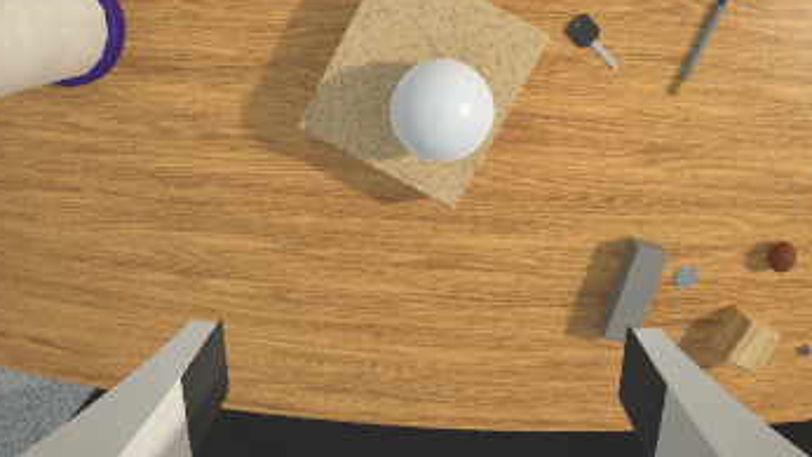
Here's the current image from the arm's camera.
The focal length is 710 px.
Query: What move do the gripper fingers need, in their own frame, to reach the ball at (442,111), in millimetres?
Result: 9 mm right, 15 mm up, 290 mm forward
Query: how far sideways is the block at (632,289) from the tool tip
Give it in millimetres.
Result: 160 mm right
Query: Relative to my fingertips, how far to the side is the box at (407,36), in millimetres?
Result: 14 mm left
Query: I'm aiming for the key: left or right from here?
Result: Right
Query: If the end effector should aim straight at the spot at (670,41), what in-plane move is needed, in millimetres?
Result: 187 mm right, 57 mm up
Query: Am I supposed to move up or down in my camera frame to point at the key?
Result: Up
